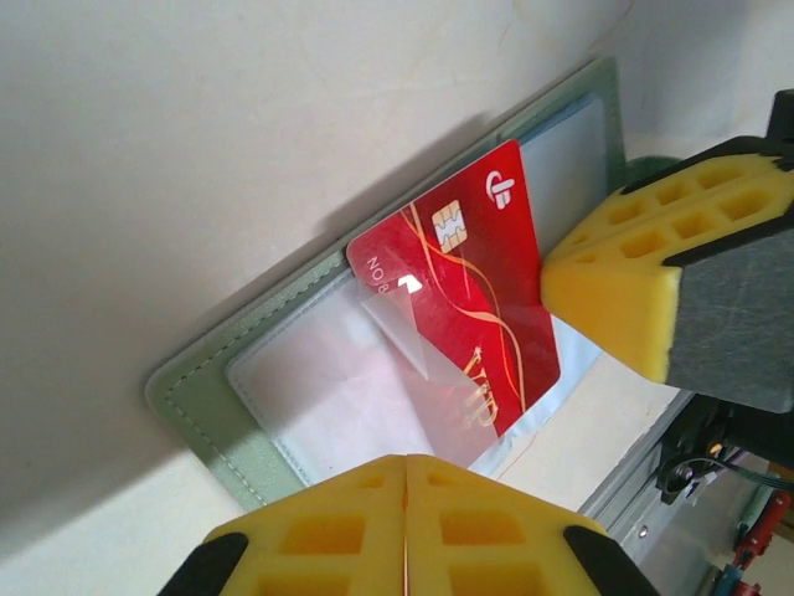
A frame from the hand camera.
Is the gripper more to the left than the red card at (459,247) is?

yes

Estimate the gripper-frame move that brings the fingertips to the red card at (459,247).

0.013 m right, 0.030 m up and 0.046 m forward

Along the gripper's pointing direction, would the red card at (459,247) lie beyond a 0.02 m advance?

yes

